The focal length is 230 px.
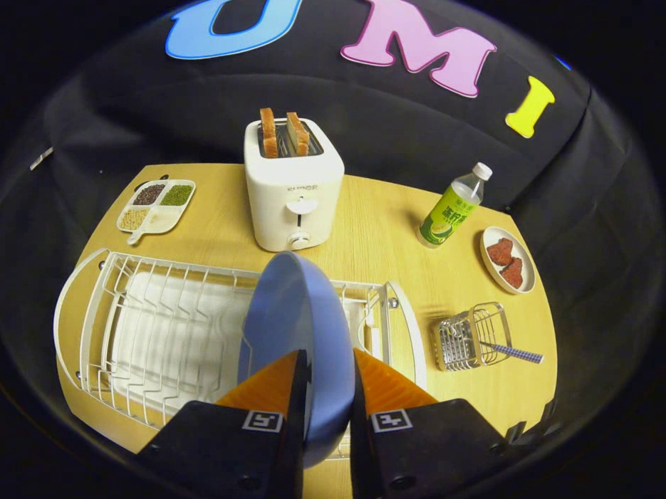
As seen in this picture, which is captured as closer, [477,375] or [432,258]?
[477,375]

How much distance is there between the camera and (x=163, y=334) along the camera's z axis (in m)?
0.24

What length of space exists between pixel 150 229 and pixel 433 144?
677mm

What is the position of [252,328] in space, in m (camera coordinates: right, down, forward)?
(-0.089, 0.100, 0.234)

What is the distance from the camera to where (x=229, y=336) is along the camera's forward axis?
260 millimetres

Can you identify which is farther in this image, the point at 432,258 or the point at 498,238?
the point at 498,238

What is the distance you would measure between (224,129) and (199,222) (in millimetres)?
274

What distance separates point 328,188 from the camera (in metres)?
0.27

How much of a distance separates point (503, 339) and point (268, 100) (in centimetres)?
73.7

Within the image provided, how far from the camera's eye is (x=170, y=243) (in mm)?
327

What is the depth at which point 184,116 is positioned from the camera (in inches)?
14.44

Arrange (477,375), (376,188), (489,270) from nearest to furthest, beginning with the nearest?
(477,375), (489,270), (376,188)

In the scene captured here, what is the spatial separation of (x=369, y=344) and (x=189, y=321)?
0.816 feet

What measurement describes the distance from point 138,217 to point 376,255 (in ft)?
1.49

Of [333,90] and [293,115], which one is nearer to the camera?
[293,115]

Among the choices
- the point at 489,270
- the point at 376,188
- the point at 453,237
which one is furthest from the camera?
the point at 376,188

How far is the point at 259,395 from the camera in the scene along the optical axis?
7.9 centimetres

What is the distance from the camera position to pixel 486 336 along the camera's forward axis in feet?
1.11

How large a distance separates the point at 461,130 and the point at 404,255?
43.6 cm

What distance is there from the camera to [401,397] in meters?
0.08

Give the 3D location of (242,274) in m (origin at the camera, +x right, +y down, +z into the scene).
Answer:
(-0.104, 0.032, 0.252)

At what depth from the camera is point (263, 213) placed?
0.28 meters

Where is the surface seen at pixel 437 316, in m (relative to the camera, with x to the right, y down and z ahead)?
(0.176, 0.127, 0.349)
